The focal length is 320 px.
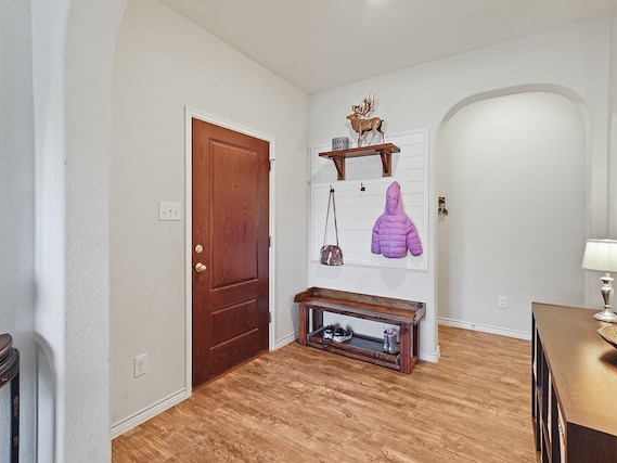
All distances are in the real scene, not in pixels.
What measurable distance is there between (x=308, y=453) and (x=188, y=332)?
108cm

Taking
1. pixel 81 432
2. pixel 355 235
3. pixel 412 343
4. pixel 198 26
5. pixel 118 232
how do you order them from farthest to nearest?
pixel 355 235 > pixel 412 343 > pixel 198 26 > pixel 118 232 > pixel 81 432

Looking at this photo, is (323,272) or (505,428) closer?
(505,428)

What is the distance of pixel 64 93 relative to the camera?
1112 millimetres

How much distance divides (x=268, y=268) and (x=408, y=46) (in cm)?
216

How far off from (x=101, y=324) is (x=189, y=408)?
1.15m

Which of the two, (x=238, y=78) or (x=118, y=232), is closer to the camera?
(x=118, y=232)

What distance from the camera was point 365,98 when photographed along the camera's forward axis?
3.11 m

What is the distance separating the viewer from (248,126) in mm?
2665

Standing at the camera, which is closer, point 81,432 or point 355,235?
point 81,432

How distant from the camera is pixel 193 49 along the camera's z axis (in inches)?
85.9

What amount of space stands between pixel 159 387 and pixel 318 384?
110 cm

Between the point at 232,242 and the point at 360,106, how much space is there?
1780 mm

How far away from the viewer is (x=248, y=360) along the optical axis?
2735 mm

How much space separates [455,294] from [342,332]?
1544 millimetres

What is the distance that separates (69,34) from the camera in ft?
3.60

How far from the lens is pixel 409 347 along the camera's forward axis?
8.53 ft

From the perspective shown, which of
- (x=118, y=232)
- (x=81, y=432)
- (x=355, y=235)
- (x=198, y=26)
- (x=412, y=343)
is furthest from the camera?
(x=355, y=235)

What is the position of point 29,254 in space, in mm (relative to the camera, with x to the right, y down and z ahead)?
(-1126, 92, 1239)

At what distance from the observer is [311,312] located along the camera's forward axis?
10.9ft

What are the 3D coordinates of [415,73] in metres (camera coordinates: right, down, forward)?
(0.94, -1.40, 2.88)

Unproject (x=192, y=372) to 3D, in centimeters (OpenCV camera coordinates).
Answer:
(-83, 100, 223)

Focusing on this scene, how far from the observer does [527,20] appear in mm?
2260
